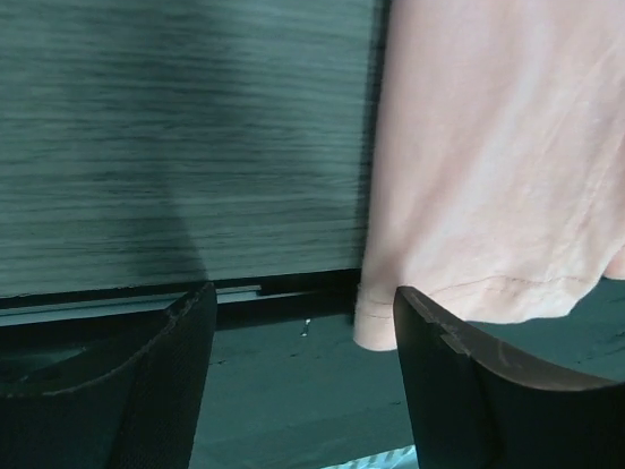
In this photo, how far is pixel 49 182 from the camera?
0.106m

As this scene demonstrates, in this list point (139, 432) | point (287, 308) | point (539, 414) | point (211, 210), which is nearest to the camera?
point (539, 414)

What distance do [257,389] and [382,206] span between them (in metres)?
0.086

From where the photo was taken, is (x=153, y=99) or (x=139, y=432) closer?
(x=139, y=432)

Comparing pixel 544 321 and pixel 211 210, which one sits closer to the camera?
pixel 211 210

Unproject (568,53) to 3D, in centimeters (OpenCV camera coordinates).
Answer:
(7.8, -5.5, 13.4)

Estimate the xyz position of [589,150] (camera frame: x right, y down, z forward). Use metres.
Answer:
(0.101, -0.031, 0.160)

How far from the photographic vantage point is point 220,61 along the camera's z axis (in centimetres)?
10.4

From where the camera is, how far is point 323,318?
0.163 metres

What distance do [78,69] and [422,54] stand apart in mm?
84

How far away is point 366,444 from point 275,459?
48 mm

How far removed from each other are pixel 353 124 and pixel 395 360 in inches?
4.37

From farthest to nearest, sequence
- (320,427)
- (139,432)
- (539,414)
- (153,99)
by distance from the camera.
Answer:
(320,427) → (153,99) → (139,432) → (539,414)

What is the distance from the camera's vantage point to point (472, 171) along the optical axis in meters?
0.147

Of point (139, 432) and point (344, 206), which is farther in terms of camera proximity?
point (344, 206)

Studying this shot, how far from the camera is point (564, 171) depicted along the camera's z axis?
163 millimetres

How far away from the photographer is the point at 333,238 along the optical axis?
0.474ft

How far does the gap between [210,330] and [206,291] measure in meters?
0.012

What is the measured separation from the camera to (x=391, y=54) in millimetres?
116

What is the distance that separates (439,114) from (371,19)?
3.6 centimetres

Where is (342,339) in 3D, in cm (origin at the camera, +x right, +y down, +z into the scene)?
(1.2, 4.1, 17.2)

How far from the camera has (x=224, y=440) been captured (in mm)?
181

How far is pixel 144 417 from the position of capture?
83 mm
